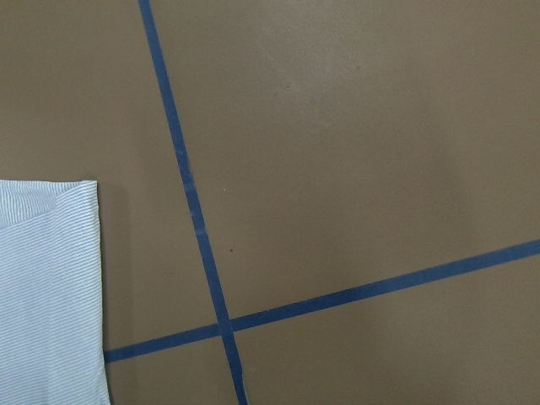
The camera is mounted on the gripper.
> Where along the depth axis is the point at (88, 253), counting from the camera?
12.5 in
> Determine whether the point at (24, 321) is located at a distance greater than 6 in from the camera. Answer yes or no.
Yes
> How far does the point at (113, 250) lie from the point of view of this shot?
13.0 in
> In three-dimensional space, how far apart are the point at (115, 372) and the point at (200, 134)?
8.3 in
> How far is the point at (115, 372) from where the picture was taken?
12.7 in
> is the point at (200, 134) closer than 7 in to the camera
Answer yes or no.
No
> What distance separates the point at (225, 284) from the camera?
12.3 in
